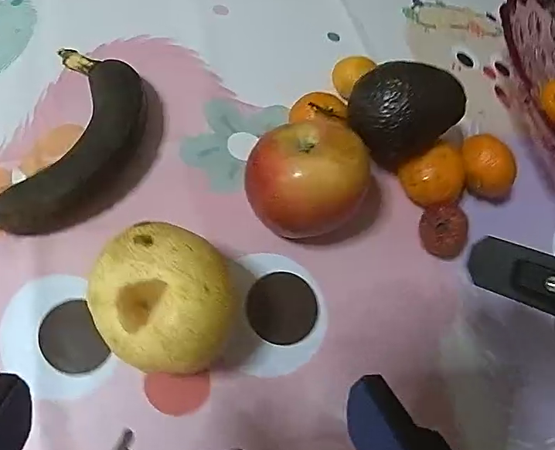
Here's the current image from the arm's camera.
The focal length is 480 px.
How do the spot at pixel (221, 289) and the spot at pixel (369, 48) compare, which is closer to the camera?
The spot at pixel (221, 289).
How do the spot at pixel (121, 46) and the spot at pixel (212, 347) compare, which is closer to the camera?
The spot at pixel (212, 347).
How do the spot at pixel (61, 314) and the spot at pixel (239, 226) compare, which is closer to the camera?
The spot at pixel (61, 314).
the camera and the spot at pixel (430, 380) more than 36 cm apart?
No.
